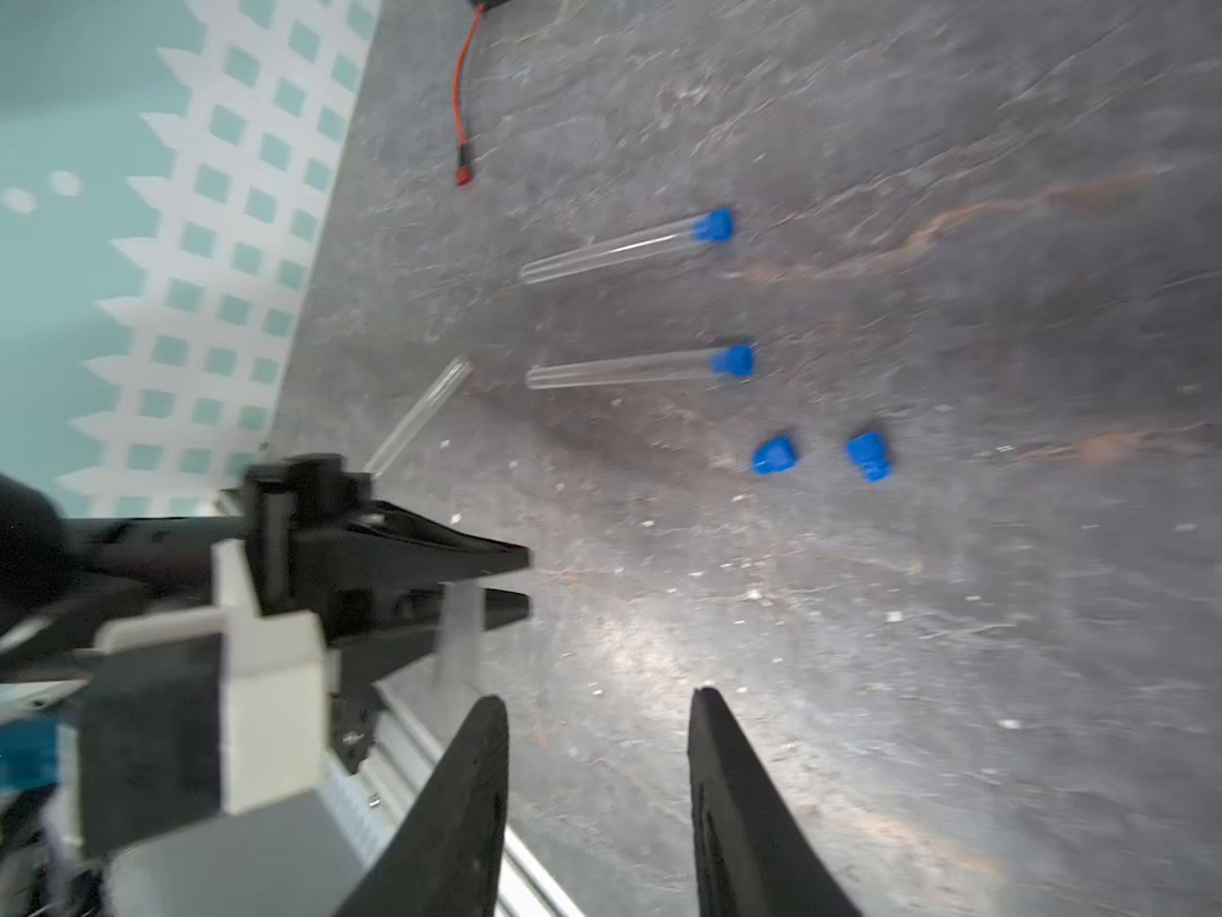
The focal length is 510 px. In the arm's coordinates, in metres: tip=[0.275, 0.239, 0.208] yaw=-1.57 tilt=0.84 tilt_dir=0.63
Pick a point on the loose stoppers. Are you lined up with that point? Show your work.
Loose stoppers: pixel (775, 458)
Going straight down, the gripper lands at: (809, 617)
Gap right in the image ≈ -0.009 m
Gap up in the image ≈ 0.074 m
Image right, in the arm's axes = (cos(yaw), sin(yaw)) = (cos(-1.57), sin(-1.57)) = (0.001, -1.000)
Image up, in the arm's axes = (-sin(yaw), cos(yaw)) = (1.000, 0.001)
Move = gap right × image right + gap up × image up = -0.009 × (0.001, -1.000) + 0.074 × (1.000, 0.001) = (0.074, 0.009) m
Target = tip + move = (0.275, 0.239) + (0.074, 0.009) = (0.349, 0.248) m
Distance to move = √(0.074² + 0.009²) = 0.075 m
Lined up (within 0.02 m)? 0.075 ≥ 0.02, so no
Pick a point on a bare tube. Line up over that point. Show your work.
Bare tube: pixel (421, 413)
Going straight down, the gripper lands at: (809, 617)
Gap right in the image ≈ -0.308 m
Gap up in the image ≈ 0.136 m
Image right, in the arm's axes = (cos(yaw), sin(yaw)) = (cos(-1.57), sin(-1.57)) = (0.001, -1.000)
Image up, in the arm's axes = (-sin(yaw), cos(yaw)) = (1.000, 0.001)
Move = gap right × image right + gap up × image up = -0.308 × (0.001, -1.000) + 0.136 × (1.000, 0.001) = (0.136, 0.308) m
Target = tip + move = (0.275, 0.239) + (0.136, 0.308) = (0.411, 0.547) m
Distance to move = √(0.136² + 0.308²) = 0.337 m
Lined up already (within 0.02 m)? 0.337 ≥ 0.02, so no
